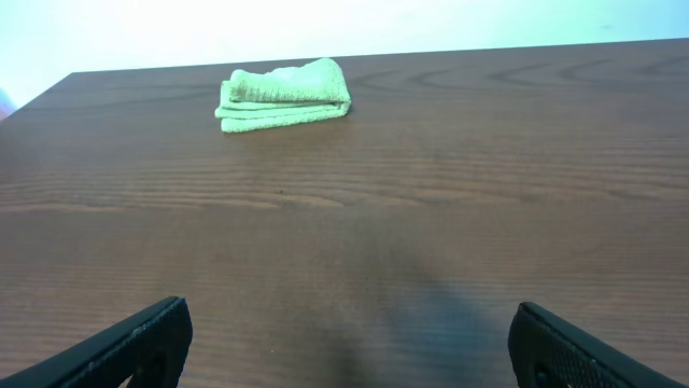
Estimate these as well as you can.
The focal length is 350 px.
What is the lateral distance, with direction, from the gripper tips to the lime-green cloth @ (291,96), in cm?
Looks like 6.7 centimetres to the left.
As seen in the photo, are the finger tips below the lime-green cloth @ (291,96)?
Yes.
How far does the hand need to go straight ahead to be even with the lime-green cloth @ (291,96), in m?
0.356 metres.
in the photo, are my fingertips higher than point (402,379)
Yes.
